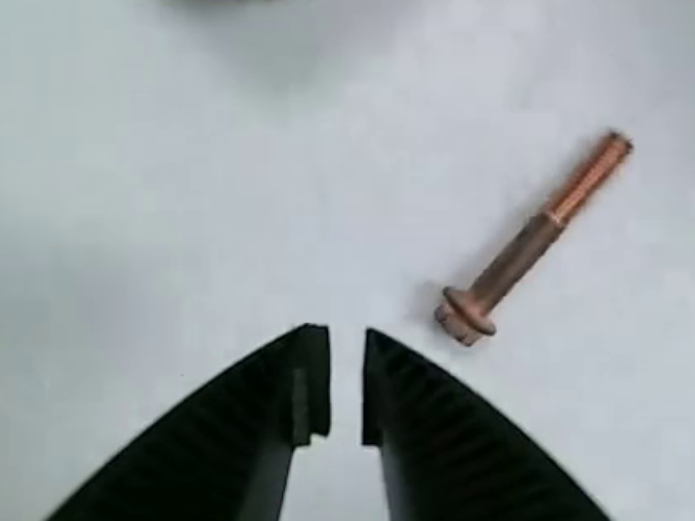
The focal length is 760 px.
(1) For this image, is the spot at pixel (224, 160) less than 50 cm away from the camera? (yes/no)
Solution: Yes
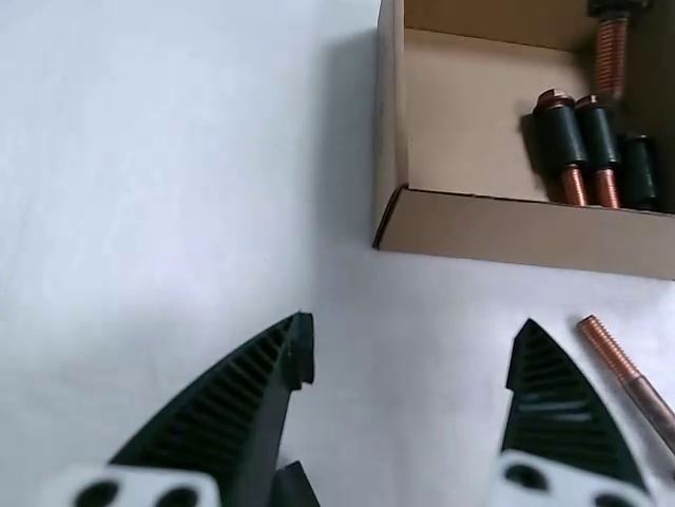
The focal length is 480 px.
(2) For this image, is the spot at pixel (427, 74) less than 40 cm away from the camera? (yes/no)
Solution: Yes
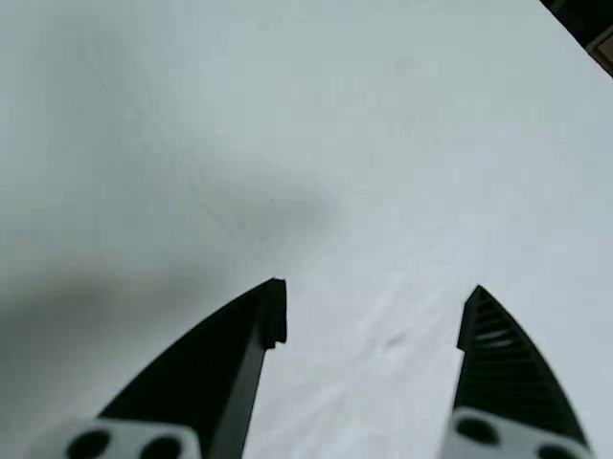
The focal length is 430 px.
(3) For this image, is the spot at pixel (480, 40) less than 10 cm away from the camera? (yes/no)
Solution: No
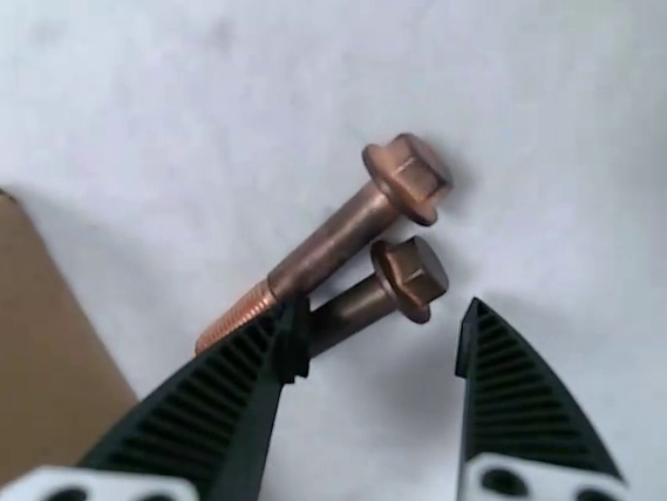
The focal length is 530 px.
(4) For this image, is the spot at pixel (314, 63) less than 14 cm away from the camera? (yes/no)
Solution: Yes
